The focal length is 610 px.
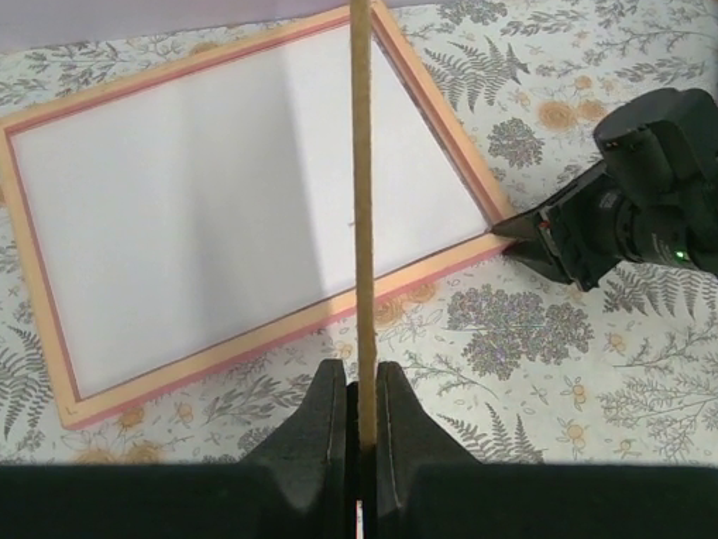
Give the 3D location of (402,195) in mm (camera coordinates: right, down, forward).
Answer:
(43, -73, 601)

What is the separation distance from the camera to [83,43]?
0.69 meters

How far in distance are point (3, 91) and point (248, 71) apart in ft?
0.86

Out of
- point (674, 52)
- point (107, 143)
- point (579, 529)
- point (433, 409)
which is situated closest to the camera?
point (579, 529)

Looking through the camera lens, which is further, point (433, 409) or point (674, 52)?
point (674, 52)

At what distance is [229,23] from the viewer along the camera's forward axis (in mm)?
703

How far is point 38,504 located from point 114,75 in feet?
2.37

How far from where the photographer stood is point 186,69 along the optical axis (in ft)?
2.19

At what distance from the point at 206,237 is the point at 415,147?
0.747ft

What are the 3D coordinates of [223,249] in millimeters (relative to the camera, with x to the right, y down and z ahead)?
(-128, -19, 580)

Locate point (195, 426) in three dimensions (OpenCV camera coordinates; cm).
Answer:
(-13.7, 13.2, 50.8)

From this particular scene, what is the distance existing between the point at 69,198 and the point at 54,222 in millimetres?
29

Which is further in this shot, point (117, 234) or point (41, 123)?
point (41, 123)

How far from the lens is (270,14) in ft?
2.30

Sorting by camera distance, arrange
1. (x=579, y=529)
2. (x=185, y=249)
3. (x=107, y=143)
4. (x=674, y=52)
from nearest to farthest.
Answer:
(x=579, y=529)
(x=185, y=249)
(x=107, y=143)
(x=674, y=52)

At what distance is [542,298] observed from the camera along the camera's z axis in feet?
1.81

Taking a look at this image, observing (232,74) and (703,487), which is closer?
(703,487)

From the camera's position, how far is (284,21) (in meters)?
0.71

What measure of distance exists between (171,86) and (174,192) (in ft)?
0.44

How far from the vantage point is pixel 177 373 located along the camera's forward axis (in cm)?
52.4

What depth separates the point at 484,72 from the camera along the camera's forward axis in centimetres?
66.8

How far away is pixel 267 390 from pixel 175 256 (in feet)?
0.52

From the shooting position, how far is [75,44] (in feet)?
2.27
